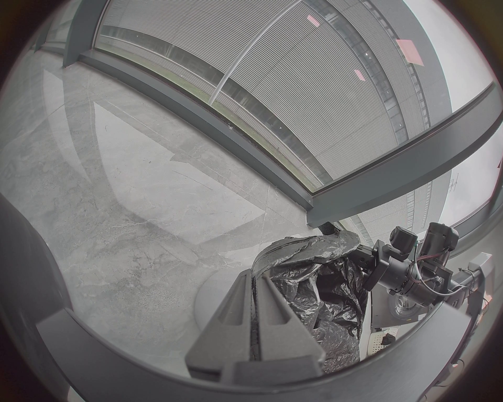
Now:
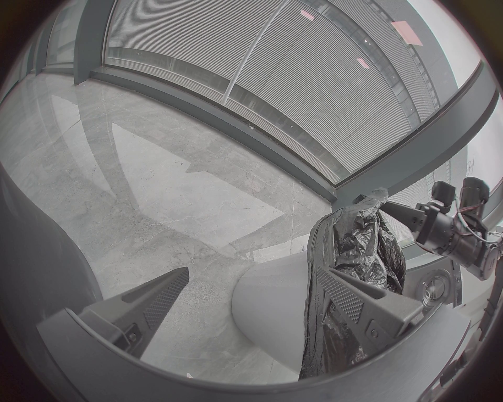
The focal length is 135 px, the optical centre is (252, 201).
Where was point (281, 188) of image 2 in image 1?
[255, 194]
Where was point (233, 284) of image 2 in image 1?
[193, 291]
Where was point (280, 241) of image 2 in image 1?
[247, 249]
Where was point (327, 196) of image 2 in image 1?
[303, 204]
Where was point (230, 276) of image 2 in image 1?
[190, 283]
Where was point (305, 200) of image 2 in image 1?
[279, 207]
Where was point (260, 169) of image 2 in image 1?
[234, 172]
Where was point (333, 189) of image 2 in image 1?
[309, 197]
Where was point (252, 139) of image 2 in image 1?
[229, 140]
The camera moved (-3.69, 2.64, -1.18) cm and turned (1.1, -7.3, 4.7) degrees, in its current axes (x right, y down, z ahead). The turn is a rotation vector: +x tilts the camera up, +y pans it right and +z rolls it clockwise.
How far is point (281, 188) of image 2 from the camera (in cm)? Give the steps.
In image 1: (255, 194)
Lens distortion: small
With the camera's turn undone = (255, 194) rotated by (-1.1, 7.3, -4.7) degrees = (272, 196)
Shift in x = 272 - 281 = -9 px, too small to triangulate
Depth by eye ~ 46.9 cm
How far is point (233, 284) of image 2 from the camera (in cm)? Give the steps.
In image 1: (193, 291)
Lens distortion: too large to triangulate
Depth by eye ~ 26.1 cm
